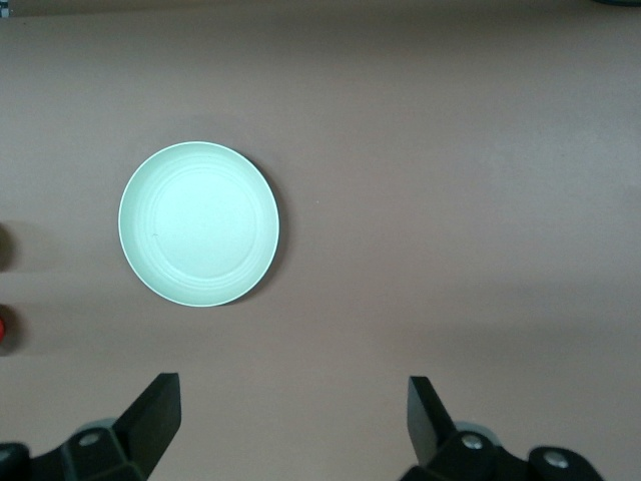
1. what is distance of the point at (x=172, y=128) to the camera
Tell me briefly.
Roughly 54.7 cm from the viewpoint.
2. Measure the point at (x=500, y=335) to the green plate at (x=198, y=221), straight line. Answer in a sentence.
That's roughly 45.0 cm.
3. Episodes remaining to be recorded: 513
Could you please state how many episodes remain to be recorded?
There are 513 episodes remaining to be recorded.
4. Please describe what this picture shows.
A round, pale green plate rests on a plain greyish surface, with the two black fingers of a gripper visible along the bottom edge.
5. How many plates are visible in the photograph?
One plate
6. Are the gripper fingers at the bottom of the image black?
Yes, the gripper fingers are black.
